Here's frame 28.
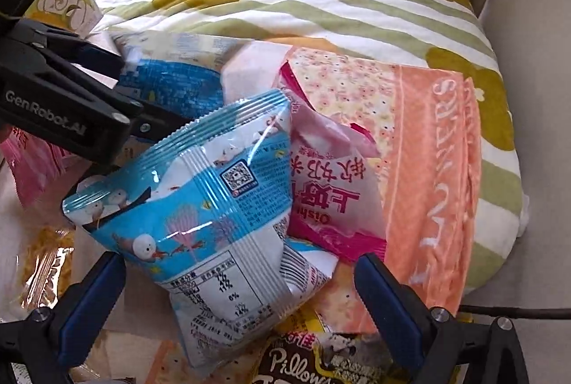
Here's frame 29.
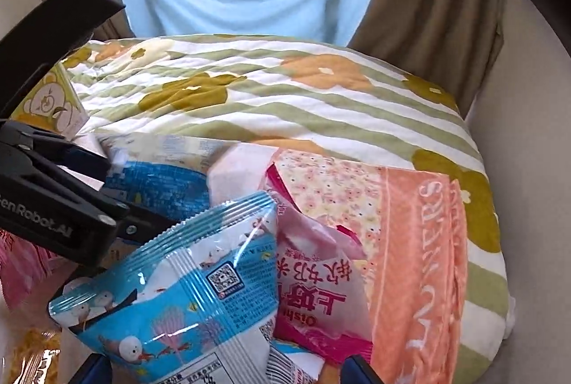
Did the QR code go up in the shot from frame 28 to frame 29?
no
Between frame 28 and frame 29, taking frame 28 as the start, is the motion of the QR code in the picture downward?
yes
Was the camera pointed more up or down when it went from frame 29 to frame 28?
down
